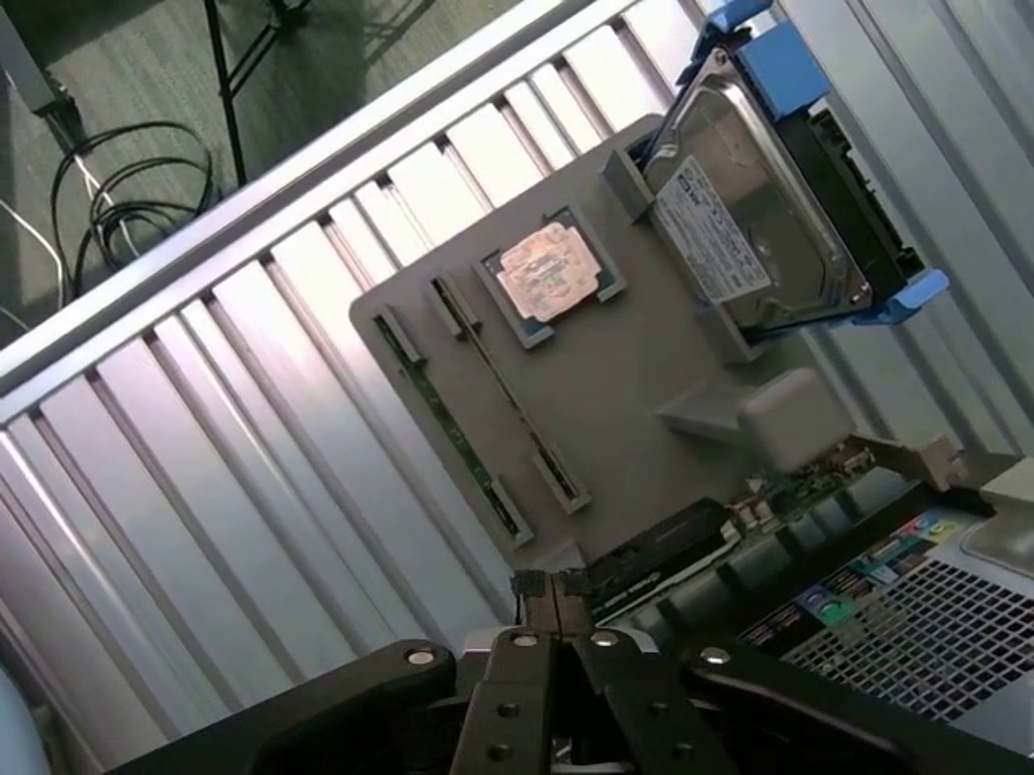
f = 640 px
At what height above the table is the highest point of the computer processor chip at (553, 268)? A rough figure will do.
2 centimetres
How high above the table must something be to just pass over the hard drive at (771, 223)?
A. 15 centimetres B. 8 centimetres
A
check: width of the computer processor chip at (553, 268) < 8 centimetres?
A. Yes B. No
A
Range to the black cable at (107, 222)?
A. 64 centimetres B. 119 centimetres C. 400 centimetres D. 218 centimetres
B
